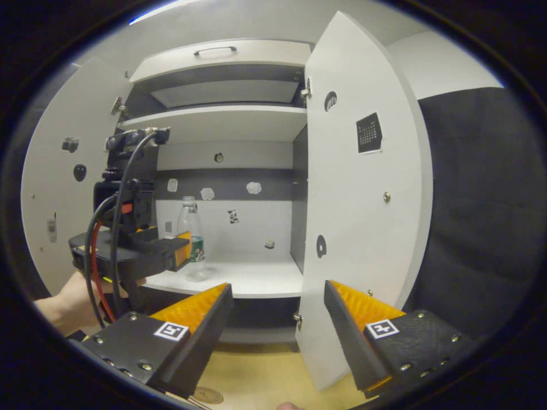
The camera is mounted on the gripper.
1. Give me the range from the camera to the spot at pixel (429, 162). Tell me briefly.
The spot at pixel (429, 162) lies at roughly 8.7 centimetres from the camera.
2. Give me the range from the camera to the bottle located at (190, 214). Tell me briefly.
The bottle located at (190, 214) lies at roughly 42.1 centimetres from the camera.
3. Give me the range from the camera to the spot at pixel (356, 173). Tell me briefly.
The spot at pixel (356, 173) lies at roughly 18.0 centimetres from the camera.
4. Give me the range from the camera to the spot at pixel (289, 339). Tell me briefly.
The spot at pixel (289, 339) lies at roughly 41.2 centimetres from the camera.
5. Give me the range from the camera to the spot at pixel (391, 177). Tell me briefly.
The spot at pixel (391, 177) lies at roughly 12.5 centimetres from the camera.
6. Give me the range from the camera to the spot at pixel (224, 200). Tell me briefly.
The spot at pixel (224, 200) lies at roughly 59.4 centimetres from the camera.
